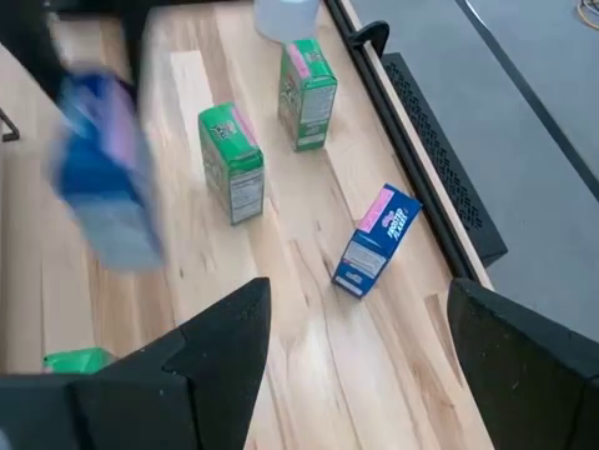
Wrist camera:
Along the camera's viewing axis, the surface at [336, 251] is 0.49 m out.
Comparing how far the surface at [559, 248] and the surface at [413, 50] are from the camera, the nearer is the surface at [559, 248].
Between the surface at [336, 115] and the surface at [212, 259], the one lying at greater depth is the surface at [336, 115].
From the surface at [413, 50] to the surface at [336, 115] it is 1.76 m.
